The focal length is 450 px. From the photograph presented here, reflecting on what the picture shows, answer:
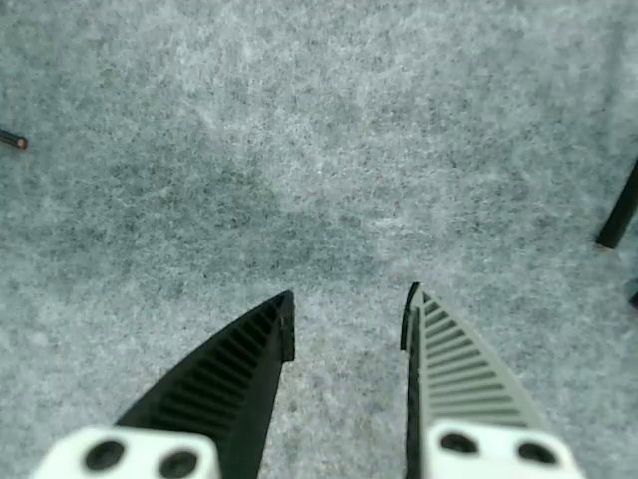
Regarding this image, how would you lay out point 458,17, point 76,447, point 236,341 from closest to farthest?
point 76,447, point 236,341, point 458,17

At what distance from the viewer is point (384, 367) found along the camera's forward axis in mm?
143

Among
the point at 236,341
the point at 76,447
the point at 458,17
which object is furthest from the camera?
the point at 458,17

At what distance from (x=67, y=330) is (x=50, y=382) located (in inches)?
0.75

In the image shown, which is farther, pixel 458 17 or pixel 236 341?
pixel 458 17

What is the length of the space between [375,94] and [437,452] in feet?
0.323

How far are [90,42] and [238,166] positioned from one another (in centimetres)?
5.6

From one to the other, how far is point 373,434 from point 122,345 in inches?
3.38

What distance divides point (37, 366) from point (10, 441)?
0.097 ft

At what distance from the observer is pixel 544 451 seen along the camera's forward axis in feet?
0.230

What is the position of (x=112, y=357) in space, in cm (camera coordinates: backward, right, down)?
(-14.5, -6.6, 3.8)

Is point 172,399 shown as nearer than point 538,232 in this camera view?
Yes

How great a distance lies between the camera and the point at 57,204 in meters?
0.139

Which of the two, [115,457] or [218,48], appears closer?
[115,457]

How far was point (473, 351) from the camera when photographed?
0.313 feet

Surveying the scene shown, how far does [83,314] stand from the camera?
0.472 feet

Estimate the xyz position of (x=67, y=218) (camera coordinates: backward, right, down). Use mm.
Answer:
(-140, -78, -7)

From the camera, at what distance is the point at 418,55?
0.429 feet

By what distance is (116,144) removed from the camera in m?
0.136

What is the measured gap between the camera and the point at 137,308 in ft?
0.469

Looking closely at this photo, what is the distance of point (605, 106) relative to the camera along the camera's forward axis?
0.430 feet

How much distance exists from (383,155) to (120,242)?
0.085 meters

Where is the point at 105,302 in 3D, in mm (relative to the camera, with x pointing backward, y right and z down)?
(-143, -67, 20)
